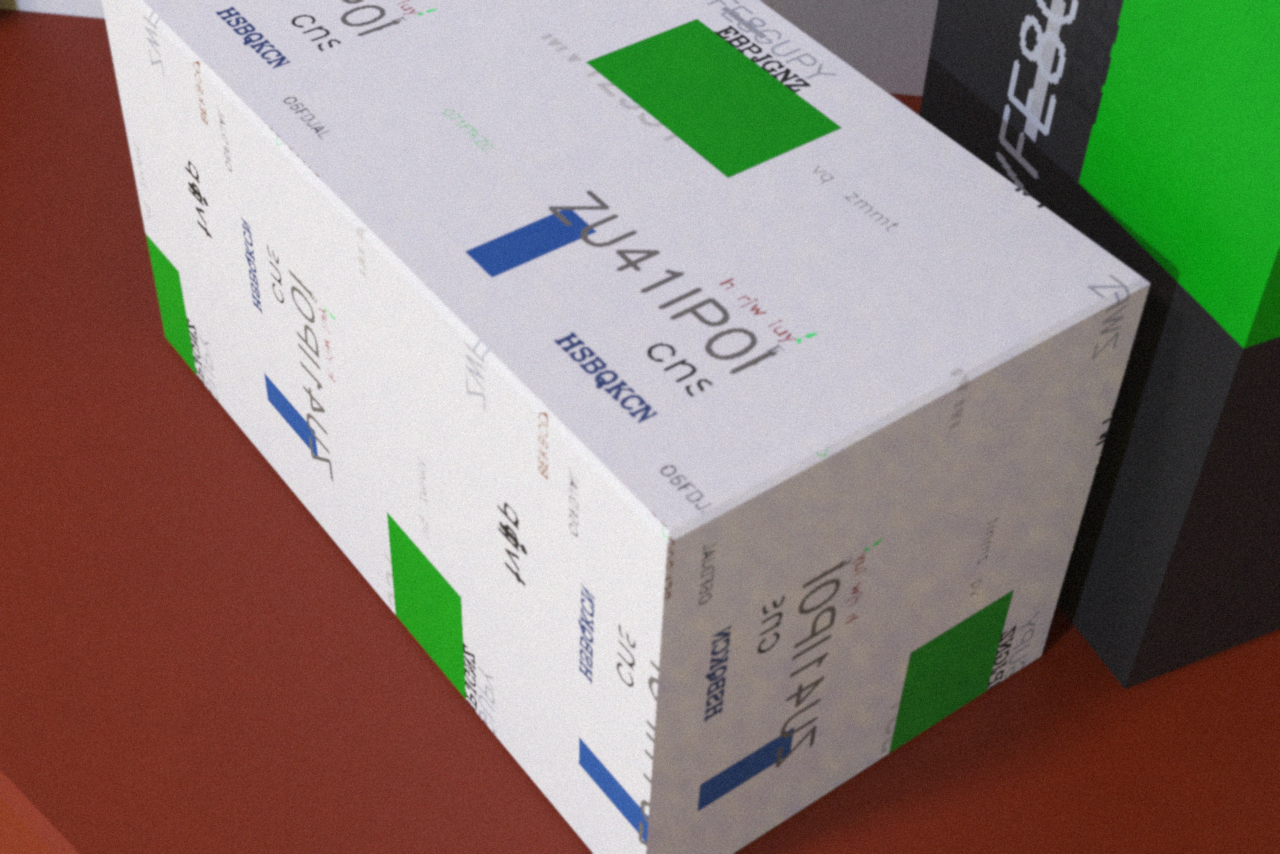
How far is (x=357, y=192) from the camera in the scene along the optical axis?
241 millimetres

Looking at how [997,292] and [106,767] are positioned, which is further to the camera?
[106,767]

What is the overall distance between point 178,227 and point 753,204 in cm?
10.2

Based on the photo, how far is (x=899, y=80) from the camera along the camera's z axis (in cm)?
38.8

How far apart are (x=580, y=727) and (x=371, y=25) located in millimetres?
102

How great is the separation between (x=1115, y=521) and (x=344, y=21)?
13.0cm

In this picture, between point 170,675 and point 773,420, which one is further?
point 170,675

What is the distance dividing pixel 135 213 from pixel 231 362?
65 mm

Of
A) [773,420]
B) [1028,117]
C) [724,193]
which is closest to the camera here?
[773,420]

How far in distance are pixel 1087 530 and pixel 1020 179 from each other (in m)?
0.052

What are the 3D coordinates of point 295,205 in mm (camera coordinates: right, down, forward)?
(-45, -29, 251)

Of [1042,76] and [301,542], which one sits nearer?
[1042,76]

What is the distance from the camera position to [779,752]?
0.250 meters

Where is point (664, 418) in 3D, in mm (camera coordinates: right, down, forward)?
(3, -1, 214)

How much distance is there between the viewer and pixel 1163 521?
0.261 meters

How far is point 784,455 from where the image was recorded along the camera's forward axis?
0.210 meters

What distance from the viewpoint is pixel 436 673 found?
281mm

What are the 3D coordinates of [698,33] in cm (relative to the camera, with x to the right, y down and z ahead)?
(0.8, -5.5, 26.9)

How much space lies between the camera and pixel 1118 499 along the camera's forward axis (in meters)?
0.270

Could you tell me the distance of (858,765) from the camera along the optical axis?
0.881ft

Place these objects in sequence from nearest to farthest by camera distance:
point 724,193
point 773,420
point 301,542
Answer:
point 773,420 < point 724,193 < point 301,542

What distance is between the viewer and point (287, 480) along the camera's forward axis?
305mm

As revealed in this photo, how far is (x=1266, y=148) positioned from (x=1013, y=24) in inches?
2.00
